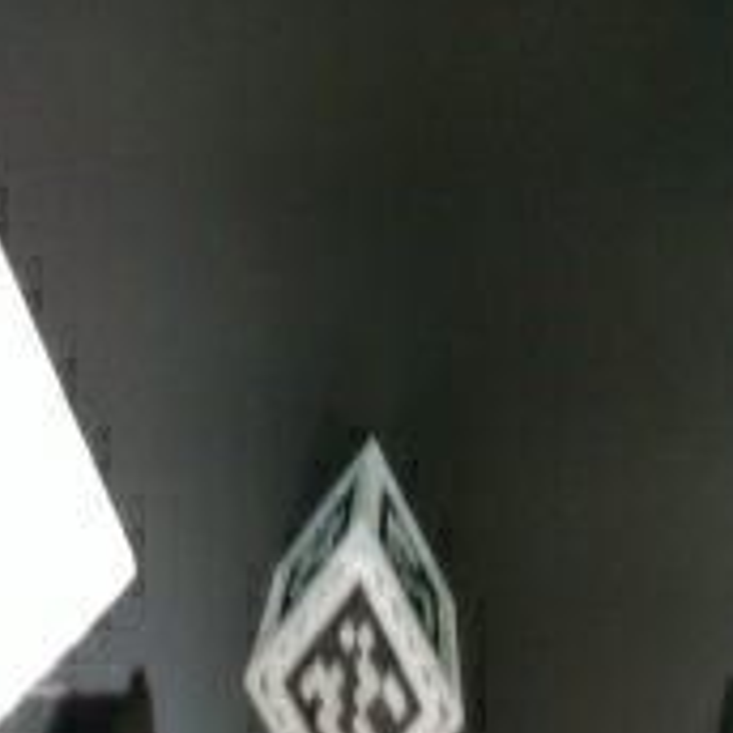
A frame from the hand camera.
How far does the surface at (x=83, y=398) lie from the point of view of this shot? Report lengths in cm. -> 15.9
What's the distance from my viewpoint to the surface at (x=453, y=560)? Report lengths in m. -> 0.158
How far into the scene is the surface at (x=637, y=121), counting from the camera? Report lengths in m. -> 0.144
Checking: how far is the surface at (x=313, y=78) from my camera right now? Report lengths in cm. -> 14.7
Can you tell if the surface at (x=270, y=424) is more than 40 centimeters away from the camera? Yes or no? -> no
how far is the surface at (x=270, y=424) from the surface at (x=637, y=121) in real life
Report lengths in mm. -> 90
